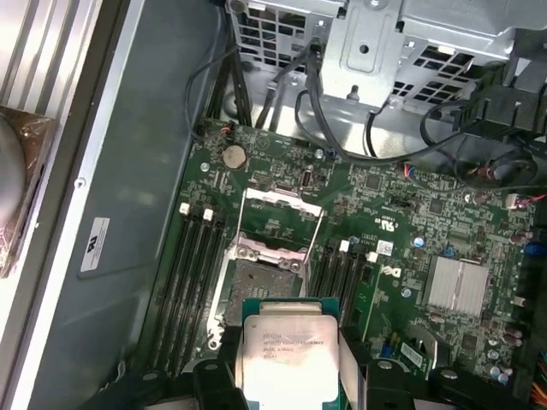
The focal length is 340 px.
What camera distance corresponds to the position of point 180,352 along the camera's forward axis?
0.285m

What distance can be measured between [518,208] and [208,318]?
0.931 feet

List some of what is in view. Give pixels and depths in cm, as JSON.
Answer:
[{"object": "cpu", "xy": [288, 359], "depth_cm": 15.2}, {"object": "circuit board", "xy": [403, 222], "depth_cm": 29.3}]

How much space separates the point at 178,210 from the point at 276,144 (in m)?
0.104

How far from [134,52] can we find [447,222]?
269 mm

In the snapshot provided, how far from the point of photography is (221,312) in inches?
11.27

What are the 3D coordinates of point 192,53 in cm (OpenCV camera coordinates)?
(-6.1, -11.4, 25.6)

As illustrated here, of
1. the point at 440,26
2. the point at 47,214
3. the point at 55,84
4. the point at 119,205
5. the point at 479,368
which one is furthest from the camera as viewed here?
the point at 55,84

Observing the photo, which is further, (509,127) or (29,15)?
(29,15)

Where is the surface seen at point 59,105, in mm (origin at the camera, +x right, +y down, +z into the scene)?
(-209, -97, 329)

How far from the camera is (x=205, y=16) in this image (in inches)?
10.40

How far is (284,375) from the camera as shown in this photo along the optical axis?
152 millimetres

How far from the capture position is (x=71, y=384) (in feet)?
0.659

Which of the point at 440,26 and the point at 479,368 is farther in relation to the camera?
the point at 479,368

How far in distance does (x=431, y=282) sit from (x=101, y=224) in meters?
0.252

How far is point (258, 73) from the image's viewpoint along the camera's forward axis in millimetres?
323

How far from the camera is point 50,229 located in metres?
0.146

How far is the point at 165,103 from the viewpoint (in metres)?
0.230
